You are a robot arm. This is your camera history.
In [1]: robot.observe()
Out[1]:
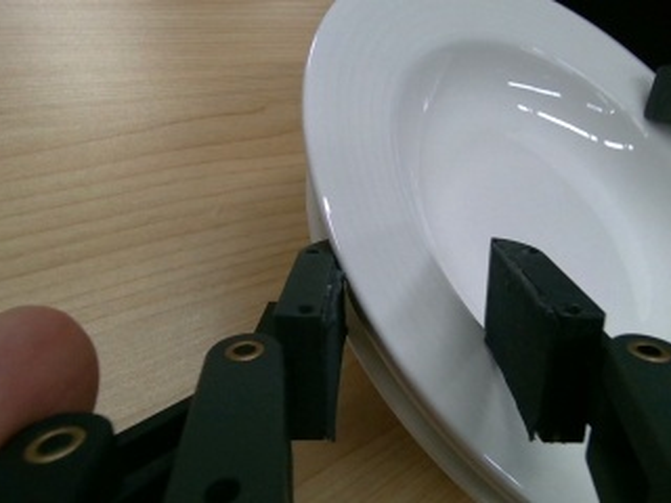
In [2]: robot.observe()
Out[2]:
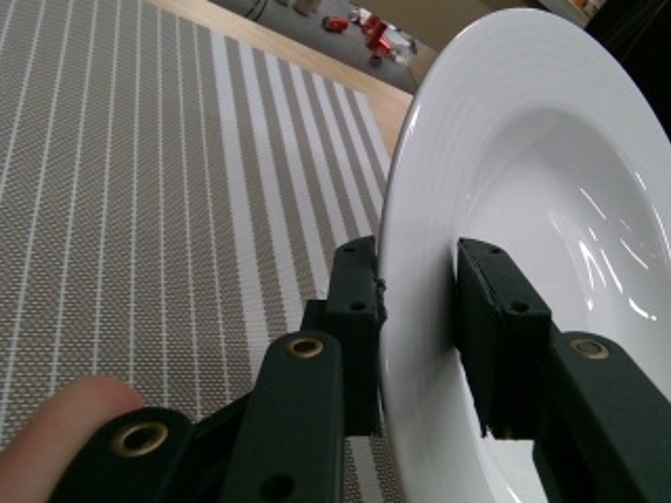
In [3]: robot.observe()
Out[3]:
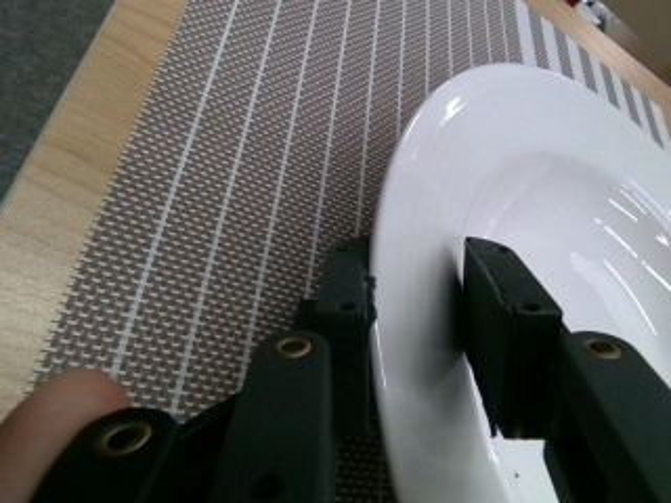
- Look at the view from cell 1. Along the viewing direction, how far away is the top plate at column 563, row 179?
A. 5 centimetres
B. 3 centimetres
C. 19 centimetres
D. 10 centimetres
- C. 19 centimetres
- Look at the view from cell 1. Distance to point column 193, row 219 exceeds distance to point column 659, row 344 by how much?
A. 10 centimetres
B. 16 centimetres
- A. 10 centimetres
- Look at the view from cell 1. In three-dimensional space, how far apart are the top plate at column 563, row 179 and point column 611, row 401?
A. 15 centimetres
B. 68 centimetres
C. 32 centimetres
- A. 15 centimetres
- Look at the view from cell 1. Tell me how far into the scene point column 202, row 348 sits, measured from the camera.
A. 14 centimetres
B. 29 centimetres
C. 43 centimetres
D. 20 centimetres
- A. 14 centimetres
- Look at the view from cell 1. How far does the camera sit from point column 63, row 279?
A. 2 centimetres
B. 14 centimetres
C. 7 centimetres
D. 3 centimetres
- B. 14 centimetres
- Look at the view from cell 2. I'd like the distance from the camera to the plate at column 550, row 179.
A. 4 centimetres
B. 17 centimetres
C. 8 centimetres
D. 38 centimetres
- B. 17 centimetres
